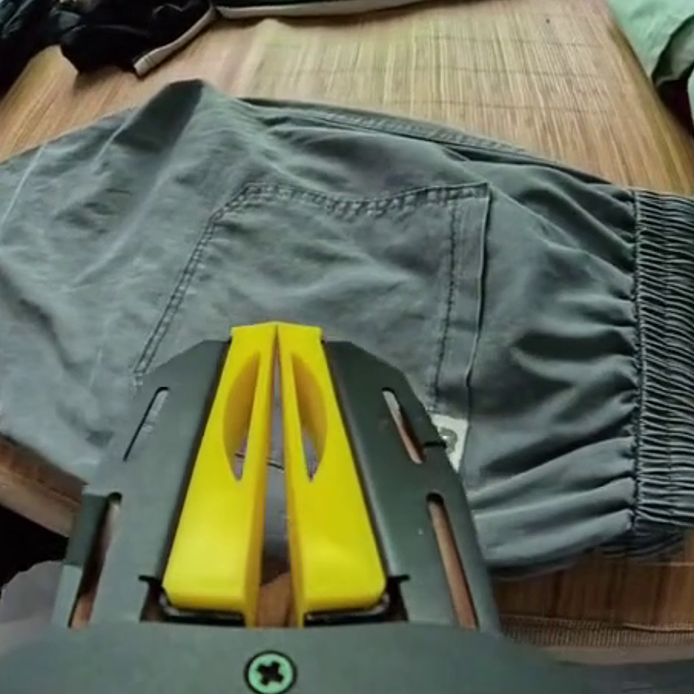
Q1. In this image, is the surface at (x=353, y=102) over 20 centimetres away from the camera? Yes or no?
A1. yes

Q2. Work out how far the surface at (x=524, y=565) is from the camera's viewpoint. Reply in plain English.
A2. From the lens, the surface at (x=524, y=565) is about 21 centimetres away.

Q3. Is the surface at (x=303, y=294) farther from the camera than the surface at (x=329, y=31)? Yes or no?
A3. no

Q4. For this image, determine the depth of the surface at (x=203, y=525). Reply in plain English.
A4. The distance between the lens and the surface at (x=203, y=525) is 7 centimetres.

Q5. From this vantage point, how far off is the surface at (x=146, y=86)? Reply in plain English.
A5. The range from the camera to the surface at (x=146, y=86) is 47 centimetres.

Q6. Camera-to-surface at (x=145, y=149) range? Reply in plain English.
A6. The depth of the surface at (x=145, y=149) is 39 centimetres.

